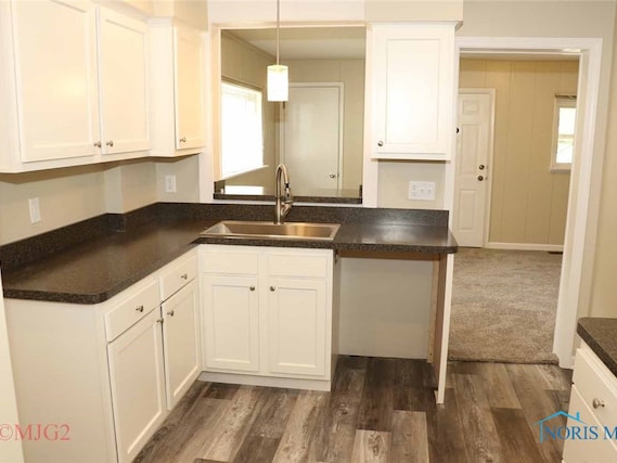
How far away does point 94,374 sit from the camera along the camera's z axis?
86.2 inches

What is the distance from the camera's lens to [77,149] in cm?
239

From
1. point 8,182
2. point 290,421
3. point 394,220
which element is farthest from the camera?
point 394,220

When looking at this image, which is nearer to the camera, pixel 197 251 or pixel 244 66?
pixel 197 251

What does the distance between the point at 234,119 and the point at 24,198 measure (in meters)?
2.87

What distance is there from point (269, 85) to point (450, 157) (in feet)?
3.57

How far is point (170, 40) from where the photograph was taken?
3.05 metres

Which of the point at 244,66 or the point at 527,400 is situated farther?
the point at 244,66

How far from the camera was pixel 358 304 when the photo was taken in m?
3.64

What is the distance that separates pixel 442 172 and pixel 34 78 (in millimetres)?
2284

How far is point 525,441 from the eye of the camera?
2759 millimetres

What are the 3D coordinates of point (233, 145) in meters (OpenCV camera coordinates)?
(-0.69, -0.79, 5.23)

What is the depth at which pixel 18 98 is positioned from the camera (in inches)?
79.4

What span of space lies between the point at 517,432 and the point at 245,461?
136cm

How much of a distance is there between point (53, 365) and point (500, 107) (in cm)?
591

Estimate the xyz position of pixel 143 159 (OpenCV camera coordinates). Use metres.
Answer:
(-1.03, -0.45, 3.55)

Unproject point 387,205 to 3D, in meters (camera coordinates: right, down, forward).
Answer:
(0.49, -0.16, 3.52)

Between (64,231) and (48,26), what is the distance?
107 cm

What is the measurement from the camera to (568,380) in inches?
136

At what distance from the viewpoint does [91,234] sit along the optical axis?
3.10 metres

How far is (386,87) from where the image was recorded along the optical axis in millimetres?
3131

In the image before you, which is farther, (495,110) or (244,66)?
(495,110)

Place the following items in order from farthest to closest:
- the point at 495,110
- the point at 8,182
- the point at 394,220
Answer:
the point at 495,110 → the point at 394,220 → the point at 8,182
